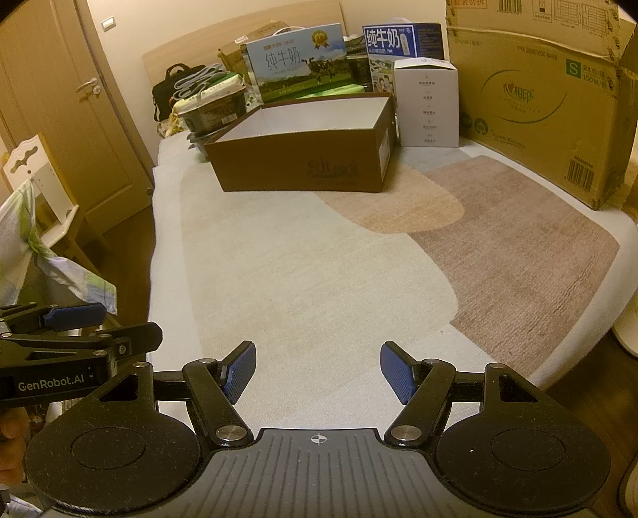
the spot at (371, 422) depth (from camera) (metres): 0.244
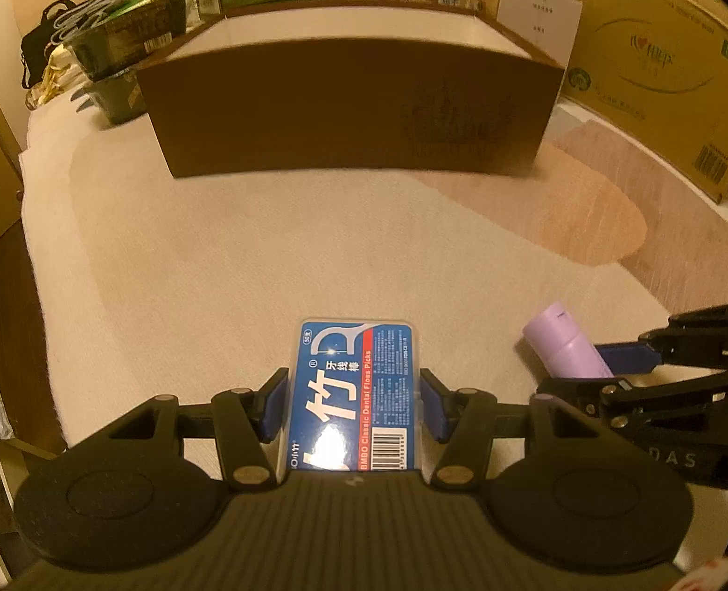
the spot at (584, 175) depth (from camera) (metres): 0.302
